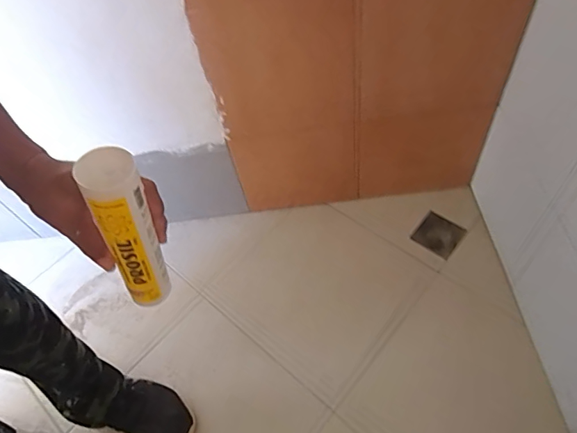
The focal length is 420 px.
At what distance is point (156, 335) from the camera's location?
111.0cm

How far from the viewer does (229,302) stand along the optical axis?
44.93 inches

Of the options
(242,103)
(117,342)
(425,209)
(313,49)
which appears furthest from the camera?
(425,209)

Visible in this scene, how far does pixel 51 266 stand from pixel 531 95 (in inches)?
53.93

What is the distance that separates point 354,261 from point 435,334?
0.282 m

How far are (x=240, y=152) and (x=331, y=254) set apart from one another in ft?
1.266

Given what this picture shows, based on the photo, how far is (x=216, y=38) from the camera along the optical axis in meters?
0.824

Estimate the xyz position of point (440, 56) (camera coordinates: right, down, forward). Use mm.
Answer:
(313, -328, 874)

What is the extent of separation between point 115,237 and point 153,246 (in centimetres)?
5.0

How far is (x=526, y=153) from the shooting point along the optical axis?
3.330 feet

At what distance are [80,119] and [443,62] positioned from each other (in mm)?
733

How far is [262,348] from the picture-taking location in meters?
1.061

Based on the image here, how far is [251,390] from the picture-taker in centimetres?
100.1

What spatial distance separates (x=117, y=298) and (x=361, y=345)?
0.668 metres

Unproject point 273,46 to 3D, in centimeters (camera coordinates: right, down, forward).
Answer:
(-2.9, -33.0, 82.9)

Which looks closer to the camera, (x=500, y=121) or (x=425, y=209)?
(x=500, y=121)

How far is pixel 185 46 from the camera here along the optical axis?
2.518ft

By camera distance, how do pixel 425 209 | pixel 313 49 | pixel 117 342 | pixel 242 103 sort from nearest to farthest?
pixel 313 49, pixel 242 103, pixel 117 342, pixel 425 209

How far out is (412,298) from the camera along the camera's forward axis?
3.617 ft

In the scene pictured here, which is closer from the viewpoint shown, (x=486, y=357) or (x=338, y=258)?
(x=486, y=357)

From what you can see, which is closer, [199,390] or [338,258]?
[199,390]

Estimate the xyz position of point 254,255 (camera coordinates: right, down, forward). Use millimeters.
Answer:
(-98, 112, 1231)

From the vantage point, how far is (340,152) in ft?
3.599
